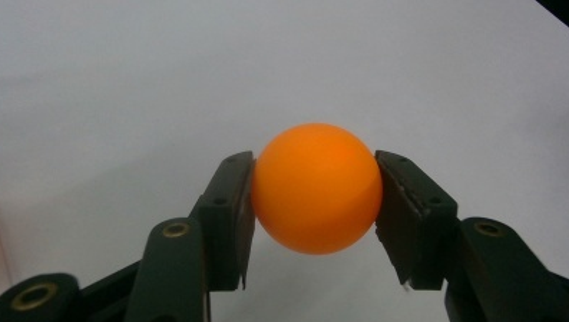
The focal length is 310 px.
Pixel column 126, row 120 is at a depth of 17.7 cm.
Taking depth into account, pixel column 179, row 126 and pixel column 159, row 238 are 13.0 cm apart.
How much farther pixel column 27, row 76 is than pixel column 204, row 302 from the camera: 12.3 cm.
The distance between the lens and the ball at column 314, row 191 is 7.8 cm.
